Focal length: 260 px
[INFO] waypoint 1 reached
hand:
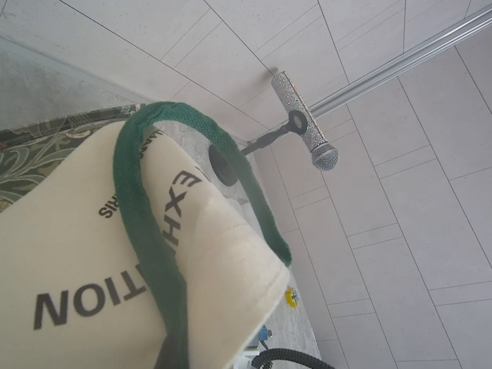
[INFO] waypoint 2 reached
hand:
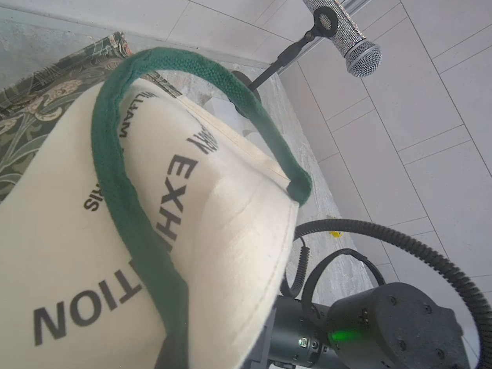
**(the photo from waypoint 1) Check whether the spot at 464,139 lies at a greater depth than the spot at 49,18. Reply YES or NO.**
YES

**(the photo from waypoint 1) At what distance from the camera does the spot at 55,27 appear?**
0.321m

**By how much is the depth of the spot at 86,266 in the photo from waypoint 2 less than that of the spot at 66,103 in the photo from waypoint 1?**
0.235m

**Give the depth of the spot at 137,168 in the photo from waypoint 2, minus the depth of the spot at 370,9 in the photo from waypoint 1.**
-0.476m

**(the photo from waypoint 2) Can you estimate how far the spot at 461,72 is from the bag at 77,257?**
0.845m

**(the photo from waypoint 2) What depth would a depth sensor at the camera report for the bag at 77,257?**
0.094m

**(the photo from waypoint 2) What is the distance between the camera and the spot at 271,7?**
0.615m

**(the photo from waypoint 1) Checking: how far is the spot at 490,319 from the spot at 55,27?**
1.039m

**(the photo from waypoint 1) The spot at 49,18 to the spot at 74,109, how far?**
0.112m

